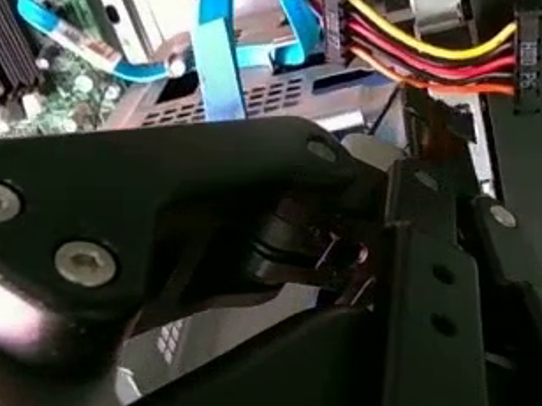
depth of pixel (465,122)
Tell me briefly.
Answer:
153 millimeters or so.
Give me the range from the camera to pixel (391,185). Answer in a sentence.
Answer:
That's 119 millimeters.
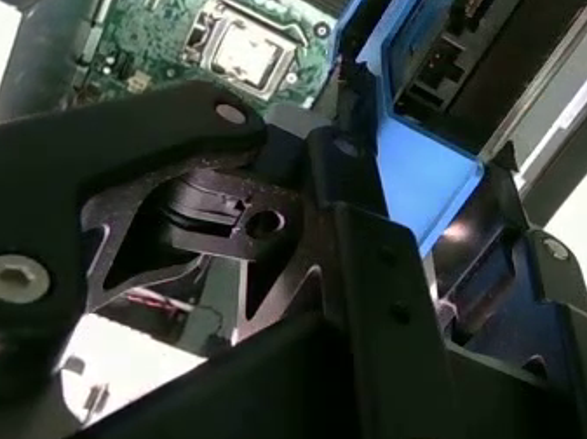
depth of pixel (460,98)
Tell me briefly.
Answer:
137 millimeters or so.
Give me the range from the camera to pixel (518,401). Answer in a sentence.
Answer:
That's 86 millimeters.
